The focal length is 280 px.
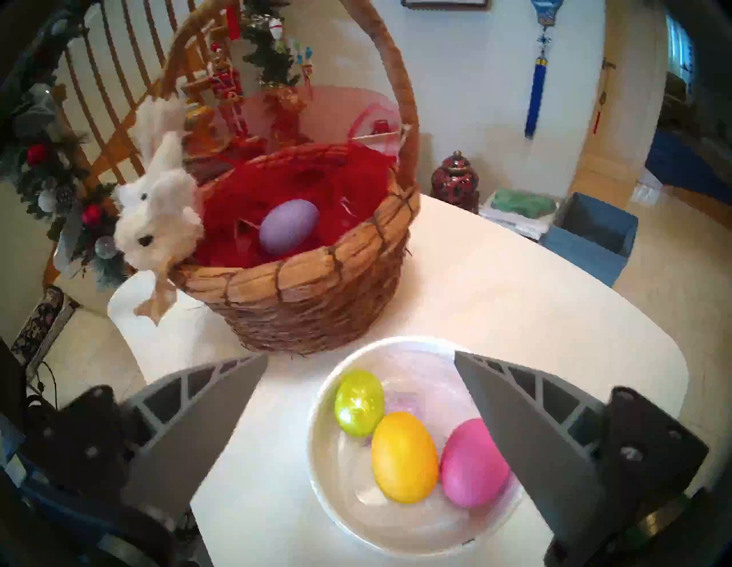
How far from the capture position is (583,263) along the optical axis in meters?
1.012

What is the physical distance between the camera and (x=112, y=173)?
1.027 metres

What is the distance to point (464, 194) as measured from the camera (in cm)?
123.4

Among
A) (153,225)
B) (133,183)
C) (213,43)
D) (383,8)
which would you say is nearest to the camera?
(153,225)

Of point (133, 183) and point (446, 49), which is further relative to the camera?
point (446, 49)

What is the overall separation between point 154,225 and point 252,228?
0.313 ft

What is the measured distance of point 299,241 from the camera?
215mm

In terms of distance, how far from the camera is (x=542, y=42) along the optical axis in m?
0.847

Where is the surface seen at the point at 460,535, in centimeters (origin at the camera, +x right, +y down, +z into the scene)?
(5.4, 13.9, 12.6)

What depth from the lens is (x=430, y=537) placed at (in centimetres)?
13.1

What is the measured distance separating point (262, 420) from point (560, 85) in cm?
143.7

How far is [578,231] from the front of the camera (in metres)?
1.258

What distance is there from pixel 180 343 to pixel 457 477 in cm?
30.3

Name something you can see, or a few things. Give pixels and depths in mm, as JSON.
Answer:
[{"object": "yellow egg", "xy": [404, 455], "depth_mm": 151}, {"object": "green egg", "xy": [358, 402], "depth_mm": 179}, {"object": "white bowl", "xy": [316, 439], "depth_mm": 170}, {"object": "purple egg", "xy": [289, 225], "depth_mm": 212}, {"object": "wicker basket", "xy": [313, 289], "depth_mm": 181}, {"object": "pink egg", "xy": [469, 465], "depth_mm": 147}]

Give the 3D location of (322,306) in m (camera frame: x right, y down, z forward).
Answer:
(-0.028, 0.019, 0.201)

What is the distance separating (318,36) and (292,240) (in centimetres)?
140.8

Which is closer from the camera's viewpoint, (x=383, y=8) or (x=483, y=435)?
(x=483, y=435)

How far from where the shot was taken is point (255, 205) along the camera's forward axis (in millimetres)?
276
